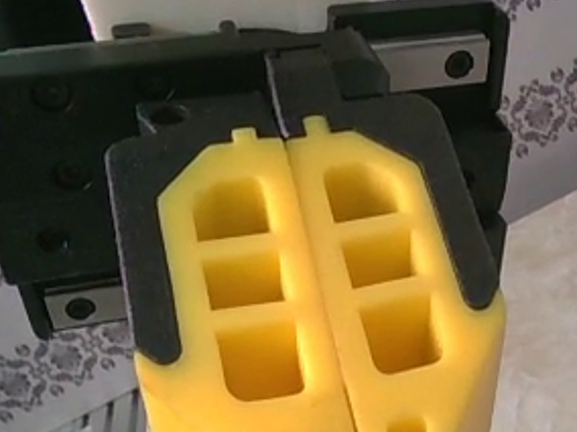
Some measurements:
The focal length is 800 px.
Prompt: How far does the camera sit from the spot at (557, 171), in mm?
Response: ~818 millimetres

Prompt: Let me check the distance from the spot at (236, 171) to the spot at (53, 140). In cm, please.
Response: ~3.8 centimetres

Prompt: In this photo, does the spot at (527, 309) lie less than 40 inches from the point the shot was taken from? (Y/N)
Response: Y

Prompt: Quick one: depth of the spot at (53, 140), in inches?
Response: ~5.5 inches

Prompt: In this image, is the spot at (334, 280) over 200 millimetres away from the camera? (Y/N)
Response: N

